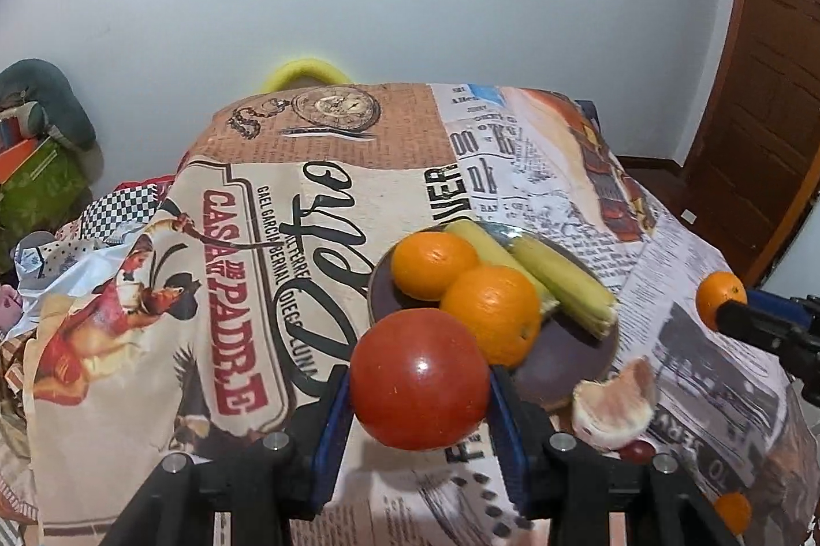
With view-space z negative in front of the camera, would the red tomato at column 421, row 379 or the dark grape at column 637, row 448 have a z of smaller magnitude? Answer the red tomato at column 421, row 379 or the dark grape at column 637, row 448. The red tomato.
From the camera's view, which of right or left makes the statement 'the dark grape at column 637, row 448 lies to the ___ of the red tomato at column 421, row 379' true? Right.
If this image were displayed normally, would the dark grape at column 637, row 448 show up on the left or right half? Right.
